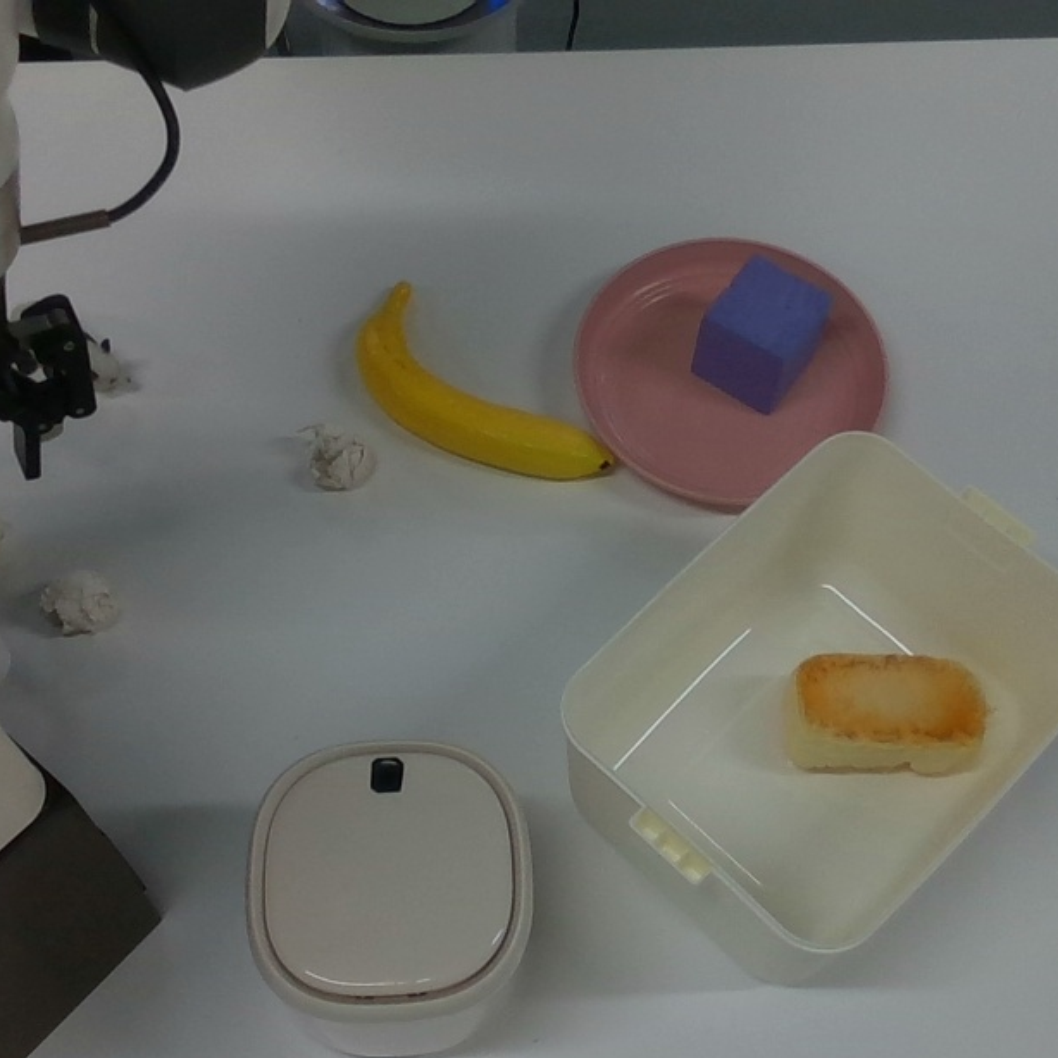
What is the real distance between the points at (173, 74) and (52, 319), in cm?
14.5
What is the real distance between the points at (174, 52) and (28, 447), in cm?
24.2
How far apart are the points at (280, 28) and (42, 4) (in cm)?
8.8
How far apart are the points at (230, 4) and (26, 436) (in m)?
0.262
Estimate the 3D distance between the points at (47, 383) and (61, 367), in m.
0.034
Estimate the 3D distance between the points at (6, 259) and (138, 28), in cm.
10.6
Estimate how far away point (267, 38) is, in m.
0.592
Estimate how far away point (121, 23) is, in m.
0.568
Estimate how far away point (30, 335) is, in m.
0.689
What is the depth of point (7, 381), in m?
0.714
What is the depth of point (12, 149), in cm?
57.5
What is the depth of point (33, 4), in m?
0.567
